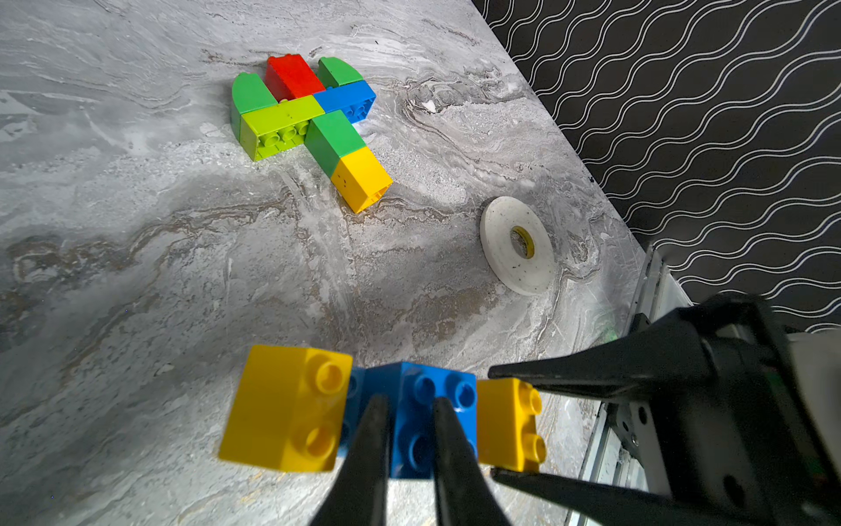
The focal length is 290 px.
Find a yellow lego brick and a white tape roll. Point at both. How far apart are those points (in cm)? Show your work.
Yellow lego brick: at (287, 411), depth ≈ 8.9 cm
White tape roll: at (527, 275), depth ≈ 34.9 cm
Gap in the image plane ≈ 17.4 cm
Depth gap = 34.9 − 8.9 = 26.0 cm
Distance = √(gap in the image plane² + depth gap²) = √(17.4² + 26.0²) = 31.3 cm
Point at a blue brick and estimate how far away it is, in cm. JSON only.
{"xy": [413, 384], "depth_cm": 9.6}
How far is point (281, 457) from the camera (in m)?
0.085
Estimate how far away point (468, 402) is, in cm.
10.4
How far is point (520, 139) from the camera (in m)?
0.474
